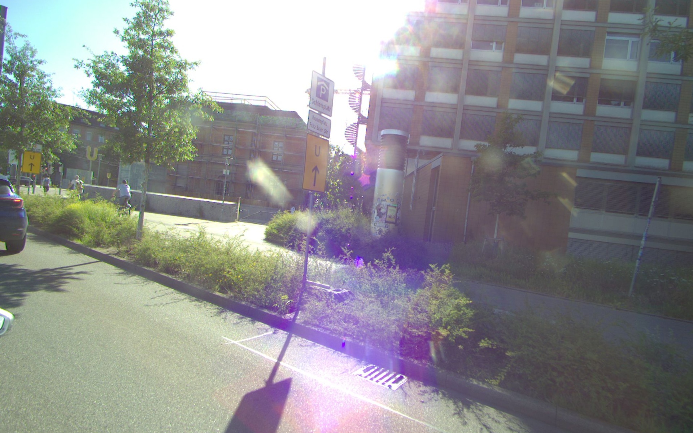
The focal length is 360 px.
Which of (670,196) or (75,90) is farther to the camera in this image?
(670,196)

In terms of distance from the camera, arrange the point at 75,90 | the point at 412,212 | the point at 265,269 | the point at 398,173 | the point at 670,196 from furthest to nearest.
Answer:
the point at 412,212 → the point at 670,196 → the point at 398,173 → the point at 75,90 → the point at 265,269

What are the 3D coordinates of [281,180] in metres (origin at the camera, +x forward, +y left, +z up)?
(43.57, 8.15, 5.32)

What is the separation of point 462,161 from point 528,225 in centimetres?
445

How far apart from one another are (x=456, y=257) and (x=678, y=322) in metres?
6.92

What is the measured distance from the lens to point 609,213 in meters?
17.1

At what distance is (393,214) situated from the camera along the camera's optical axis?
11.7m

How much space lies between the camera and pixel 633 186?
16870 millimetres

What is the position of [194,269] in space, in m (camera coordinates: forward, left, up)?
(6.66, 2.88, -0.78)

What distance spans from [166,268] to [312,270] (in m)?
3.02

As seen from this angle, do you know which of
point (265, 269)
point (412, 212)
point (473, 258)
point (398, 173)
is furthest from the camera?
point (412, 212)

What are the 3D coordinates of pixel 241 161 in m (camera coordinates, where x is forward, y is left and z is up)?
(43.43, 12.98, 7.59)

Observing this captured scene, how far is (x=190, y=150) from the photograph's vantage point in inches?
359

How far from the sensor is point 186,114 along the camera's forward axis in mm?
8741

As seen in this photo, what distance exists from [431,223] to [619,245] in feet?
29.4

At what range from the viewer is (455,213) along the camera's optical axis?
18.1 meters

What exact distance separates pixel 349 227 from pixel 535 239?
10535mm

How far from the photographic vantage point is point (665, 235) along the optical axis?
16728 mm

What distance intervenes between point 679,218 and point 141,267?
21.9 m

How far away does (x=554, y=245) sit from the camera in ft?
56.8

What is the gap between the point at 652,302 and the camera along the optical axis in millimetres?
8648

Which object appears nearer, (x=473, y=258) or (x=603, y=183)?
(x=473, y=258)

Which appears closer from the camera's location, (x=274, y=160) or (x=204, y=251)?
(x=204, y=251)
